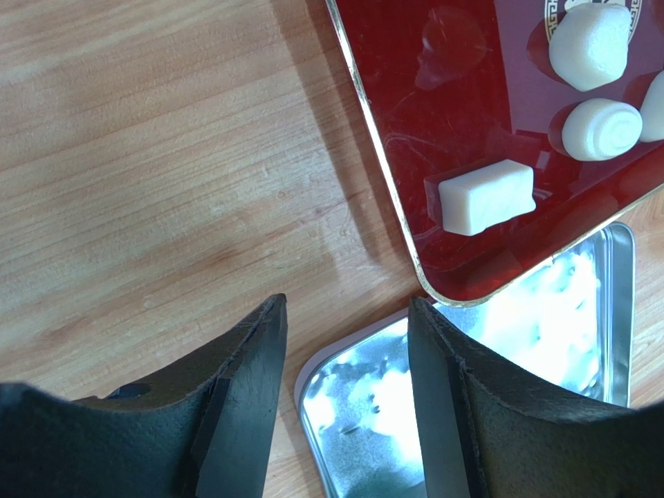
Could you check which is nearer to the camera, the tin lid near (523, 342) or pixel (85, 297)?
Pixel (85, 297).
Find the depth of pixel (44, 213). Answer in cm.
I'd say 13.0 cm.
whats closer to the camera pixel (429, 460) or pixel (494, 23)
Should be pixel (429, 460).
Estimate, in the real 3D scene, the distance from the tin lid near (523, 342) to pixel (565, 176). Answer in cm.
Somewhere around 8.5 cm.
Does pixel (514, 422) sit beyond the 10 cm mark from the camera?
No.
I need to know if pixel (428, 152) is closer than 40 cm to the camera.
Yes.
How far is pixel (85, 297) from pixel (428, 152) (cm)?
Looks like 12.7 cm.
